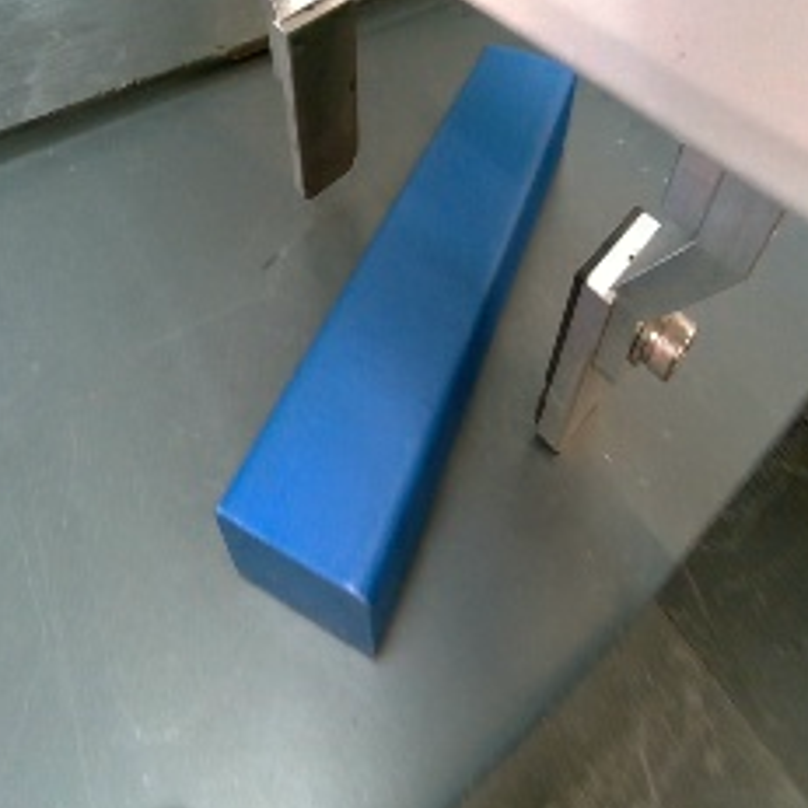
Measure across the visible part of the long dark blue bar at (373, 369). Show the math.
Actual span ≈ 14.5 cm
Endpoints: (288, 604), (491, 49)
Span in pixels = √((491 − 288)² + (604 − 49)²) = 591 px
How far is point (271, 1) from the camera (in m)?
0.146
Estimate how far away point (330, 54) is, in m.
0.155
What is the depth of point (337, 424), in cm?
10.8
